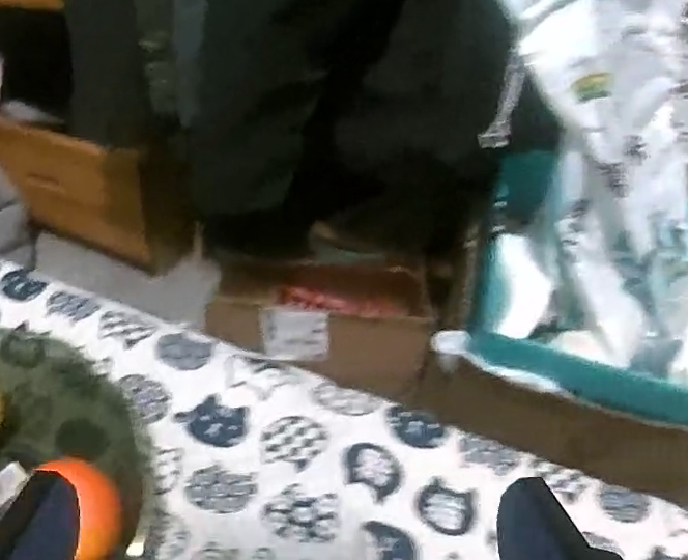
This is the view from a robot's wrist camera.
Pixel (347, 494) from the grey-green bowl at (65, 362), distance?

8.2in

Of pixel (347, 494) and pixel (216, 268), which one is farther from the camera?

Pixel (216, 268)

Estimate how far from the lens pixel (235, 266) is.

34.1in

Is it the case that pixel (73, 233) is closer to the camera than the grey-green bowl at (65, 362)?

Nope

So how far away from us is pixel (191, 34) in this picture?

21.5in

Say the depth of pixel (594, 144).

18.8in

